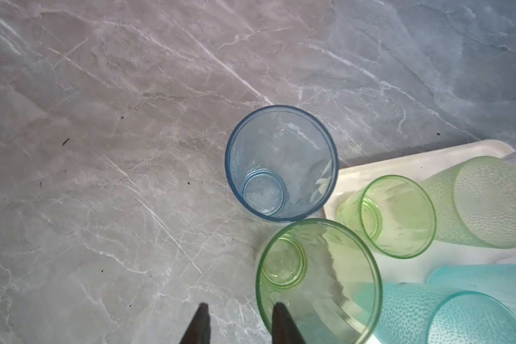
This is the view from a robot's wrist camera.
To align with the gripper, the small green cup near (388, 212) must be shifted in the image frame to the left.
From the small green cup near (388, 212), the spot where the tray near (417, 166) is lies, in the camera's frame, 5.9 cm to the right, 5.3 cm up and 3.5 cm forward.
